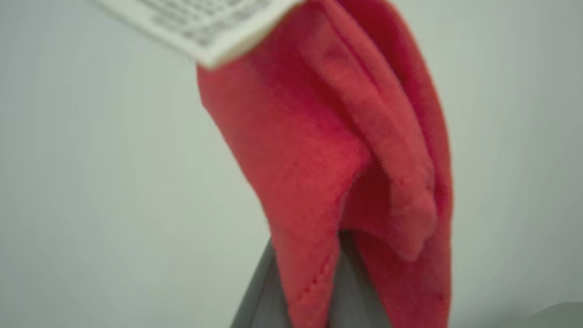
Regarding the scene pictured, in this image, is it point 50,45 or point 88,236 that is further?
point 88,236

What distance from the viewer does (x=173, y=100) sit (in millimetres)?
389

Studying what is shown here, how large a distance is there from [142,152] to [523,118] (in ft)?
2.21

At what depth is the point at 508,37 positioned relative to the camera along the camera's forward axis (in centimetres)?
42.0

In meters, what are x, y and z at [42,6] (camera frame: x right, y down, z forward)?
(-0.298, -0.188, 0.303)

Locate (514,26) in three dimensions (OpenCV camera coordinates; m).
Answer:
(0.387, -0.239, 0.417)

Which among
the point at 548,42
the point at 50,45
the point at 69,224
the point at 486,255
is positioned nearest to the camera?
the point at 50,45

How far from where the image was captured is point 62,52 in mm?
329

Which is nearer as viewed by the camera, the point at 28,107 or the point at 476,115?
the point at 28,107

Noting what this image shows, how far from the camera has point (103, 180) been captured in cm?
37.8

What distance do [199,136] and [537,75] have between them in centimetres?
61.1

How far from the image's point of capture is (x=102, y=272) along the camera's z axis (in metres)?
0.40

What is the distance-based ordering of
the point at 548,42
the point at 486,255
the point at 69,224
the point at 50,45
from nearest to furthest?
the point at 50,45 < the point at 69,224 < the point at 548,42 < the point at 486,255

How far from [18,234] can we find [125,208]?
6.05 inches

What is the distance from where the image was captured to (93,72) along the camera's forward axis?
1.162 ft

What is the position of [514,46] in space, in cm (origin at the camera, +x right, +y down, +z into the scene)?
(39.3, -20.8, 42.4)

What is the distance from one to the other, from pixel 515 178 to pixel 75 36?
30.99 inches

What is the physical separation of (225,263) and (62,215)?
251 millimetres

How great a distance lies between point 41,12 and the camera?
0.30 m

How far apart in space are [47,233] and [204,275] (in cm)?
23.8

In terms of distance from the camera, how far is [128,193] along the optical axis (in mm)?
386

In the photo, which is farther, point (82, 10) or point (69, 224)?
point (69, 224)

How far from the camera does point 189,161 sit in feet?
1.32
